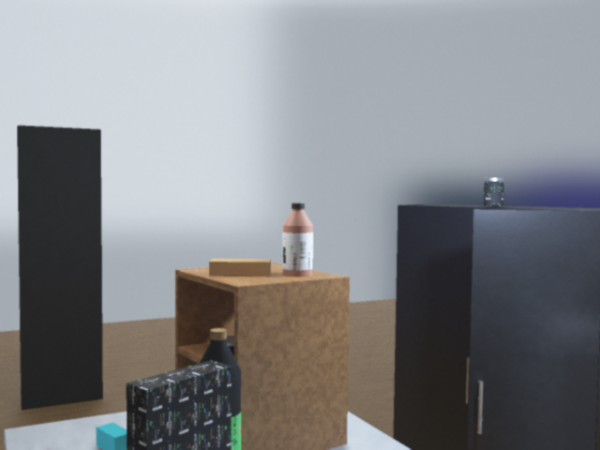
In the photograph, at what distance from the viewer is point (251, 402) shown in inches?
49.87

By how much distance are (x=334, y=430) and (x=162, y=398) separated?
565mm

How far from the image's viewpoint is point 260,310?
49.88 inches

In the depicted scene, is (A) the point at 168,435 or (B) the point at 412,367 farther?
(B) the point at 412,367

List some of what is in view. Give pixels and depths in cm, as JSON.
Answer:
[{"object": "bottle", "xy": [297, 244], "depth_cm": 138.5}, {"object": "box", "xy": [112, 437], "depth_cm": 132.9}]

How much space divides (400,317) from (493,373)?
525 millimetres

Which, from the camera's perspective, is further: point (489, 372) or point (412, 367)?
point (412, 367)

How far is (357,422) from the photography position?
5.102ft

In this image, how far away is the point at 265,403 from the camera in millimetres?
1287

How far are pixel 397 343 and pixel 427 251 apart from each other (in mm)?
379

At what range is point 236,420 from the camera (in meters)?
1.16

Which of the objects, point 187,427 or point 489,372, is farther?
point 489,372

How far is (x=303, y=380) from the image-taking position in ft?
4.39

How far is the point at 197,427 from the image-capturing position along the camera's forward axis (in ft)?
3.31

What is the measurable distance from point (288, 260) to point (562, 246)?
0.89 metres

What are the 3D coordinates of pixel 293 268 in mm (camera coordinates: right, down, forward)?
(-14, 98, 1389)

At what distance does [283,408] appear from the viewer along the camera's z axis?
1313mm

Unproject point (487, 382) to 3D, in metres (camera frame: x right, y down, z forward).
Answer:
(0.558, 0.467, 1.863)
